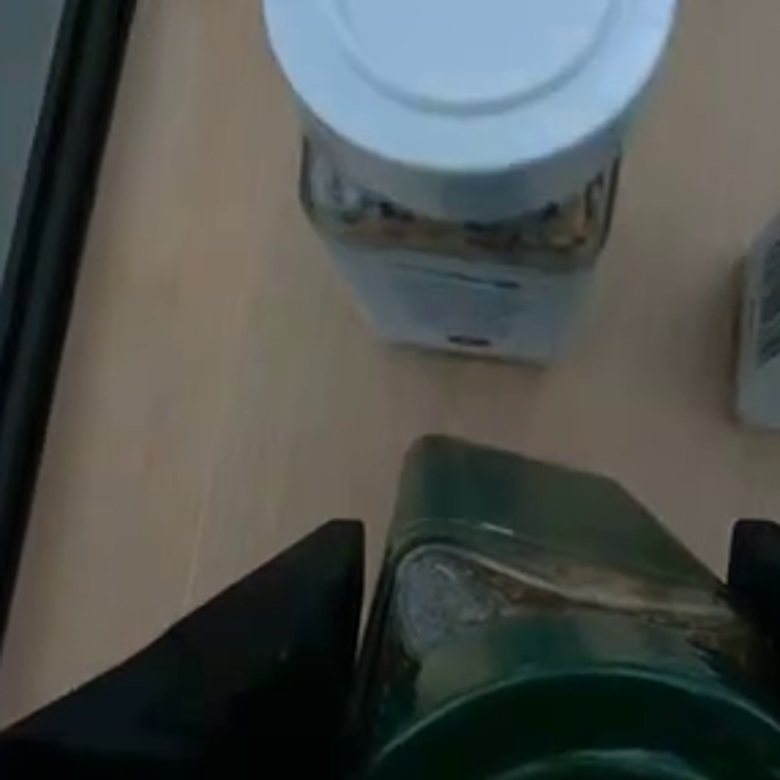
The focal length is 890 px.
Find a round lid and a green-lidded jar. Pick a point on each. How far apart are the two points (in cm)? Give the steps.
Round lid: pixel (470, 20), depth ≈ 8.8 cm
Green-lidded jar: pixel (585, 762), depth ≈ 6.7 cm
Offset across the image ≈ 6.6 cm
Depth offset = 8.8 - 6.7 = 2.1 cm
Straight-line distance = √(offset across the image² + depth offset²) = √(6.6² + 2.1²) = 6.9 cm
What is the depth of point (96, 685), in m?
0.066
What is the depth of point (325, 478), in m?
0.189
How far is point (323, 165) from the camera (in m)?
0.116
